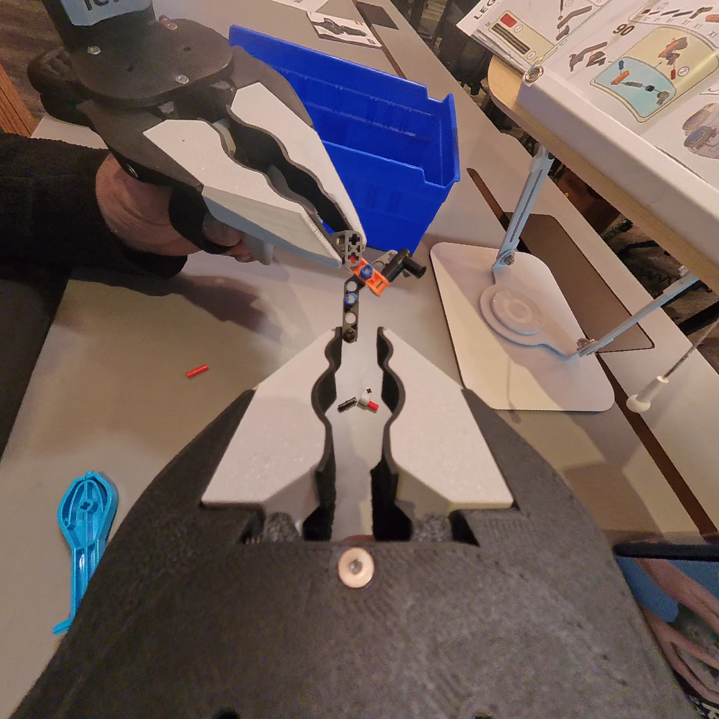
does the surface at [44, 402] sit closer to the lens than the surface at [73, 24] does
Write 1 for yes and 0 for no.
0
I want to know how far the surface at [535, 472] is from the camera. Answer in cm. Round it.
7cm
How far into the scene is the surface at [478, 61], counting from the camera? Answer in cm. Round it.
200cm
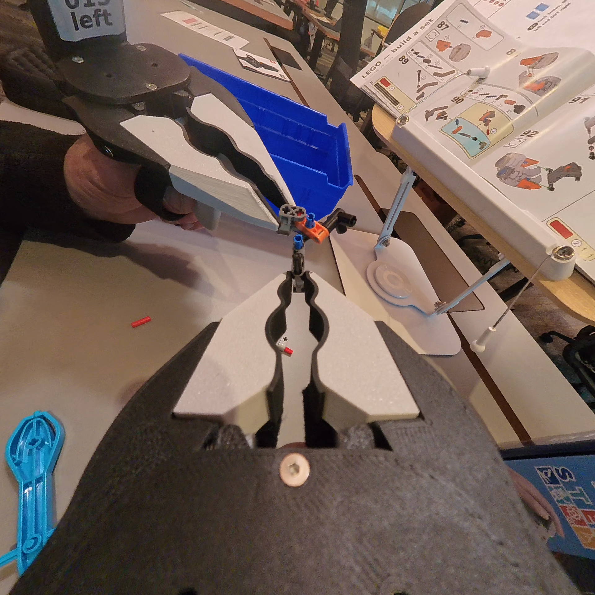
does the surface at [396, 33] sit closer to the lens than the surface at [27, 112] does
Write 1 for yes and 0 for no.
0
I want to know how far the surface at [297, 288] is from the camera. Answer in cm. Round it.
15cm
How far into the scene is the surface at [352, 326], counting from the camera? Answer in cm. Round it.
9cm
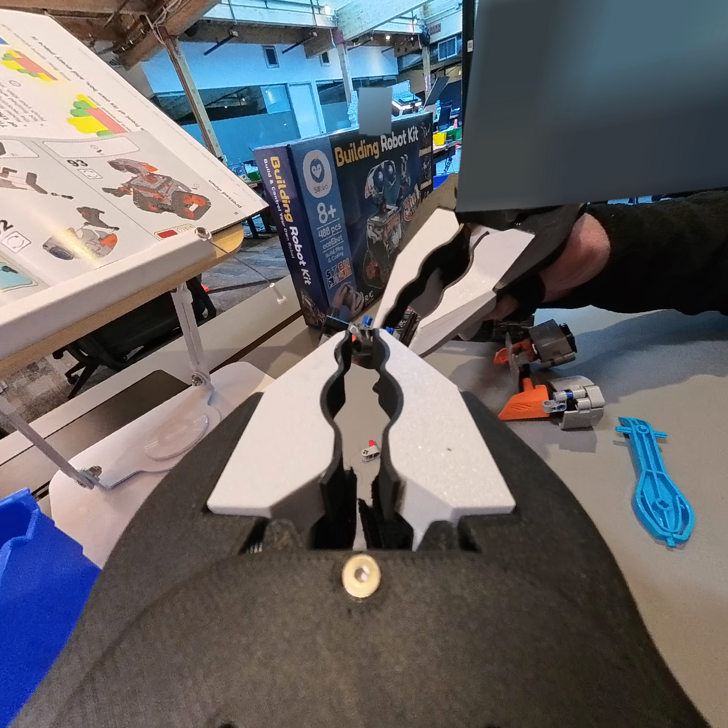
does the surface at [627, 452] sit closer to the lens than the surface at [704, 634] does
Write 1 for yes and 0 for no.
0
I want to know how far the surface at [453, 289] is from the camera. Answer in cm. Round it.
17cm
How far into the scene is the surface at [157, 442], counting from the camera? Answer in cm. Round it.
31cm
